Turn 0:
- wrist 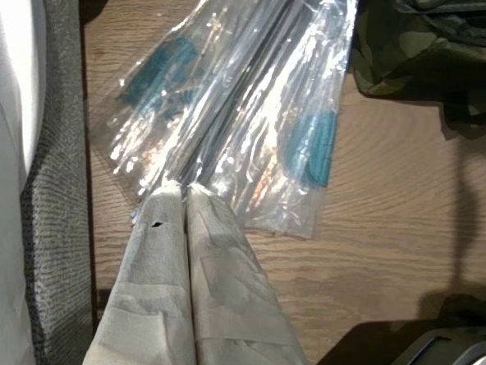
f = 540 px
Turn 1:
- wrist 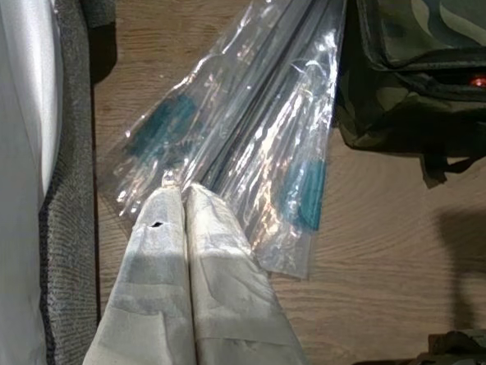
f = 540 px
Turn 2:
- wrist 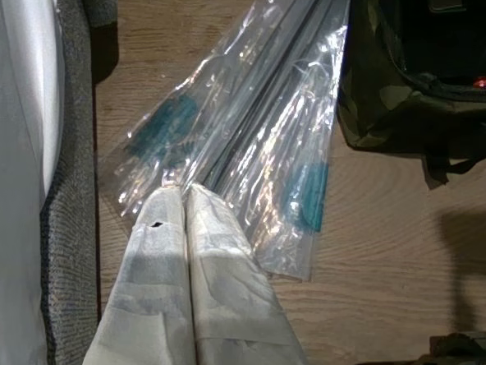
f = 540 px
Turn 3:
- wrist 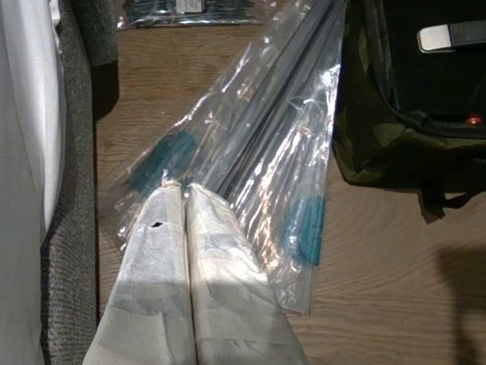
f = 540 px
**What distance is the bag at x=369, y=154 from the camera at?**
About 67.1cm

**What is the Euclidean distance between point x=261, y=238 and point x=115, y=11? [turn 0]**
About 33.5cm

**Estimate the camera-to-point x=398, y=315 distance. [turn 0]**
About 67.8cm

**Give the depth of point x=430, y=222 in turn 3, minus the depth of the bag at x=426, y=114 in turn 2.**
11.6cm

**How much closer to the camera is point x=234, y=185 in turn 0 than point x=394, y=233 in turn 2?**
9.6cm

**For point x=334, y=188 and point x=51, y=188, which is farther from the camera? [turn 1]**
Point x=334, y=188

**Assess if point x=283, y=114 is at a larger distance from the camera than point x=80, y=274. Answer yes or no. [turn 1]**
Yes

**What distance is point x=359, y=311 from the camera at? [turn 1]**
About 70.0cm

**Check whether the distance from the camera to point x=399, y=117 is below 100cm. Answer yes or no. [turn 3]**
Yes

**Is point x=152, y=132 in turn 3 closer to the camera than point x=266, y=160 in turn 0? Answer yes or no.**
No

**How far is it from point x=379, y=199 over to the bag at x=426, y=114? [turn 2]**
About 13.9cm

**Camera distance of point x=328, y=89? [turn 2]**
About 67.4cm

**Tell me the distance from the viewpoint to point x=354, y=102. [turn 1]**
About 69.0cm

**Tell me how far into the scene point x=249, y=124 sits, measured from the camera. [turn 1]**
About 66.8cm

